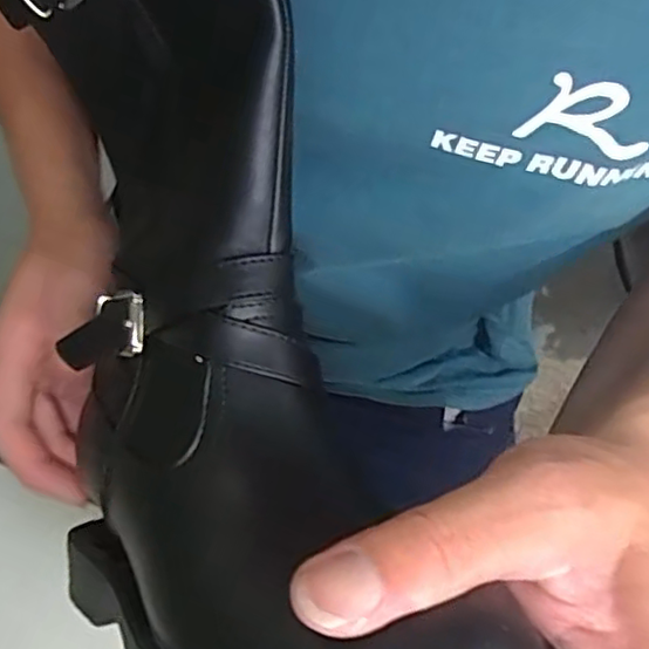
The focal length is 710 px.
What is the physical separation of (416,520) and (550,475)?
0.04 meters

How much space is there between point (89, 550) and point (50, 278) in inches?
4.95

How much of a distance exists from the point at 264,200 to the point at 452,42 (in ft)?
0.27

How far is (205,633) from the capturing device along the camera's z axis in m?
0.21

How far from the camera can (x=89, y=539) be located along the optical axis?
29.8 centimetres

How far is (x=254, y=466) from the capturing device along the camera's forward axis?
22.4 cm

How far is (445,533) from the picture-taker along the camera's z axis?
0.17m

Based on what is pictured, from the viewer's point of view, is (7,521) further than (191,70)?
Yes

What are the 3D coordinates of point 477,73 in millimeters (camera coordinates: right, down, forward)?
(49, -85, 247)

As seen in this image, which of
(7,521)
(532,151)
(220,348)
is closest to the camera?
(220,348)

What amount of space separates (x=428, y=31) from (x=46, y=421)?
0.807 ft

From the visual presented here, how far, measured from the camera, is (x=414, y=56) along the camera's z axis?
0.25m

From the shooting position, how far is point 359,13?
235 mm

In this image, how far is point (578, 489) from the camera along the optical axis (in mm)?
189

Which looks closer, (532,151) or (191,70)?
(191,70)

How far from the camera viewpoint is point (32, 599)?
14.01 inches

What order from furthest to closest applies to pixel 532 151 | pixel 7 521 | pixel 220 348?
1. pixel 7 521
2. pixel 532 151
3. pixel 220 348

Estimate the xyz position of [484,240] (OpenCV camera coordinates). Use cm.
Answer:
(6.6, -3.7, 32.4)

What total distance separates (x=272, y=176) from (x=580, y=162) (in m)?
0.12

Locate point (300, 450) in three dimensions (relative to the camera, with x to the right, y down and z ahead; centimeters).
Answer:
(-1.0, 3.9, 22.9)

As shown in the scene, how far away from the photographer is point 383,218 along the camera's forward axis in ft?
1.07
